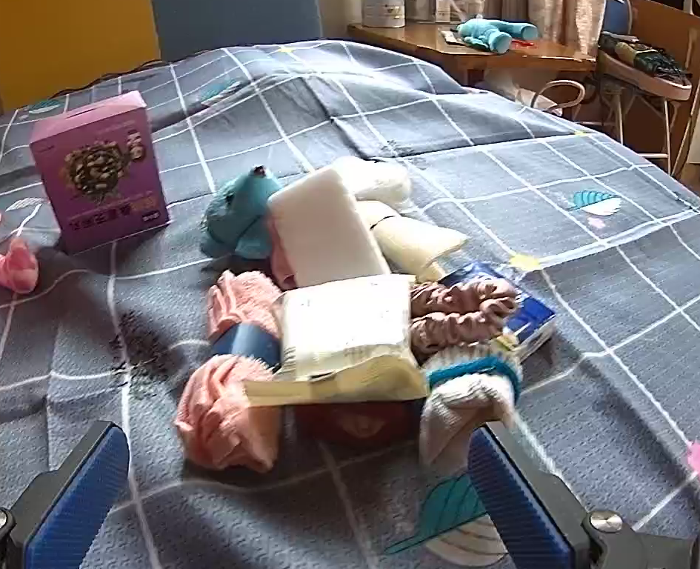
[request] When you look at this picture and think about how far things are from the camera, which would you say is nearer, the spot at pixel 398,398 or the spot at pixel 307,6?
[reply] The spot at pixel 398,398
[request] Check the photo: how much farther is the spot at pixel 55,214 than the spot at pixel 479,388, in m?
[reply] Roughly 0.143 metres
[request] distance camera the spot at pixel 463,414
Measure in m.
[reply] Roughly 0.185 metres
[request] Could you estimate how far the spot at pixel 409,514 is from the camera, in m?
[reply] Roughly 0.195 metres
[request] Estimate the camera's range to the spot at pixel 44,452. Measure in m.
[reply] Roughly 0.206 metres
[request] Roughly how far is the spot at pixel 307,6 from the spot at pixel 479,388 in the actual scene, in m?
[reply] Roughly 1.004 metres
